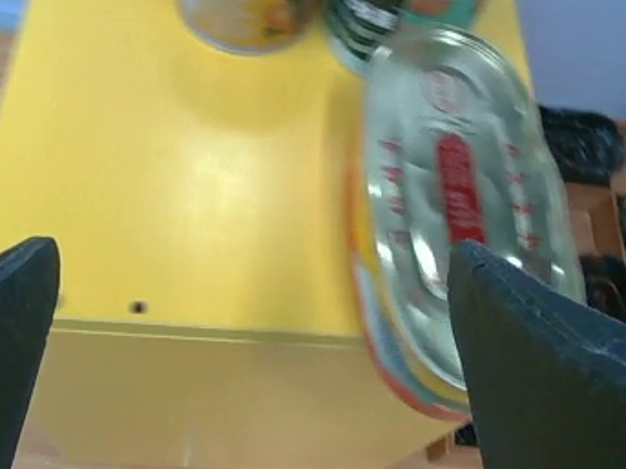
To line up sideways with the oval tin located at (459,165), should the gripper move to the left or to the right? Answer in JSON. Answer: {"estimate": "right"}
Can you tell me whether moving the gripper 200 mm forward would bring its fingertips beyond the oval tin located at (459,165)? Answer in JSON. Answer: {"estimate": true}
